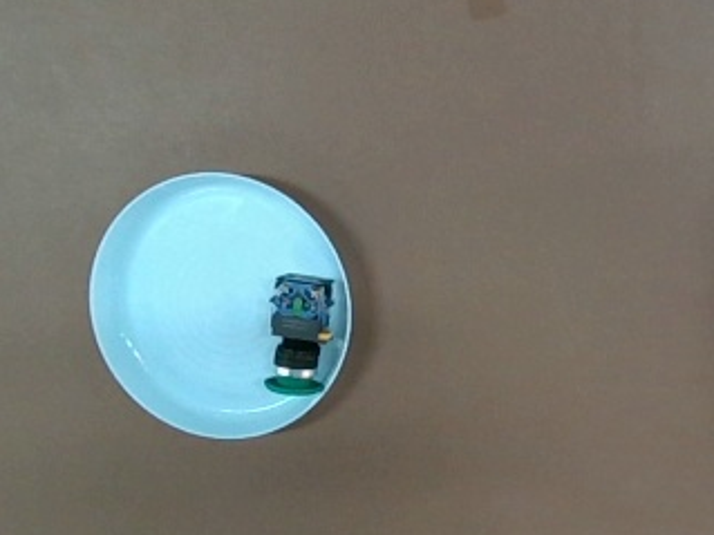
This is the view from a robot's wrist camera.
(1) How far into the scene is pixel (x=701, y=348), counting from the camera? Tell me briefly.
Solution: Roughly 54.8 centimetres.
(2) what is distance of pixel (x=359, y=173) to the camera
Tell me briefly.
Solution: I'd say 59.3 centimetres.
(3) Looking at this photo, what's the depth of pixel (x=703, y=81)? Tell me briefly.
Solution: 52.6 centimetres or so.
(4) camera to pixel (x=16, y=426) distance pls
Tell me briefly.
Solution: It's about 68.6 centimetres away.
(5) What is the distance between the camera and pixel (x=623, y=374)? Tell me briefly.
Solution: It's about 56.4 centimetres away.
(6) Can you measure pixel (x=359, y=173) to pixel (x=16, y=426)? Tell me briefly.
Solution: About 32.2 centimetres, straight-line.
(7) Need depth of pixel (x=437, y=475) from the camera. Tell me briefly.
Solution: It's about 60.8 centimetres away.
(8) Pixel (x=211, y=157) is how far from the camera? Tell me briefly.
Solution: I'd say 61.8 centimetres.
